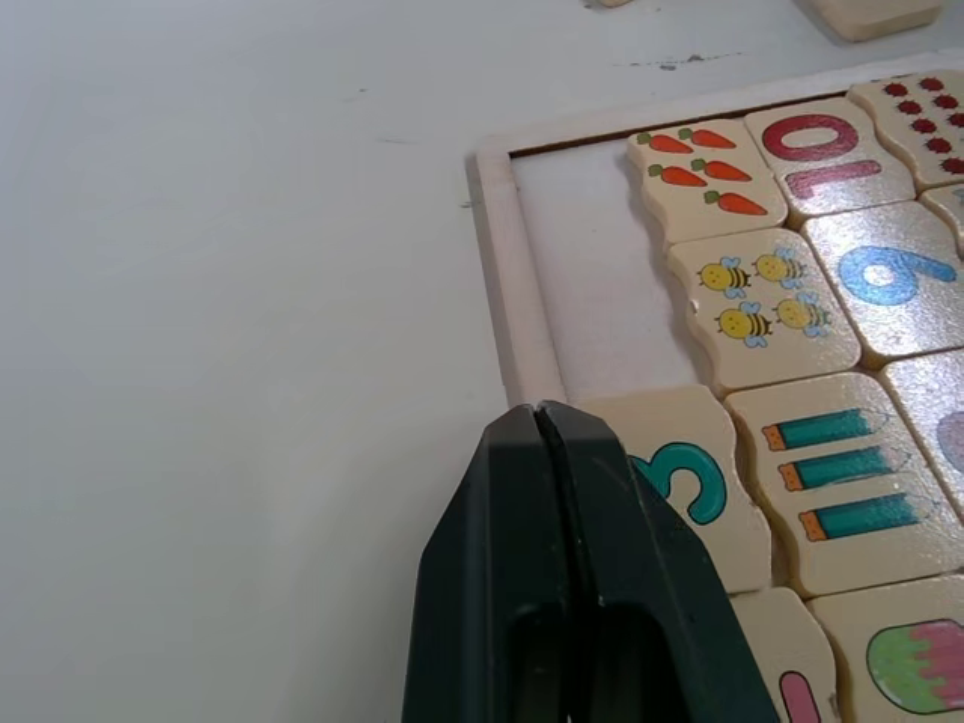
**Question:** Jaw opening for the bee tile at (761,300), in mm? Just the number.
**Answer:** 30

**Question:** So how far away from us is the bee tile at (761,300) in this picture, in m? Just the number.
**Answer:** 0.118

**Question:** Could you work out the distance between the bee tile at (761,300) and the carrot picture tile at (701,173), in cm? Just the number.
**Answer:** 3.8

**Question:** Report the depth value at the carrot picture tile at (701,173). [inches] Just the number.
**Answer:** 5.4

